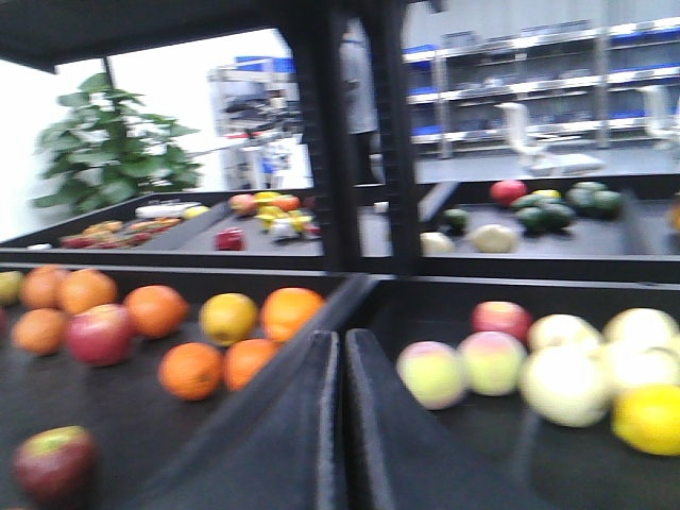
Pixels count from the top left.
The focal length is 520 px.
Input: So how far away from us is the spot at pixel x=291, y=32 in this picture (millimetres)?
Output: roughly 824 mm
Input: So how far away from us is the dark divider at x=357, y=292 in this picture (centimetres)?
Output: roughly 82 cm
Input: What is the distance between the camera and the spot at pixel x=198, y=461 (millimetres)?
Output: roughly 473 mm
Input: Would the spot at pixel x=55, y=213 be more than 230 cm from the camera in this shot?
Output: yep
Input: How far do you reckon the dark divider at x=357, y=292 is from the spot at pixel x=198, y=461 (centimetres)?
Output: roughly 40 cm
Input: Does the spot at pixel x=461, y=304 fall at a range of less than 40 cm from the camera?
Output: nope
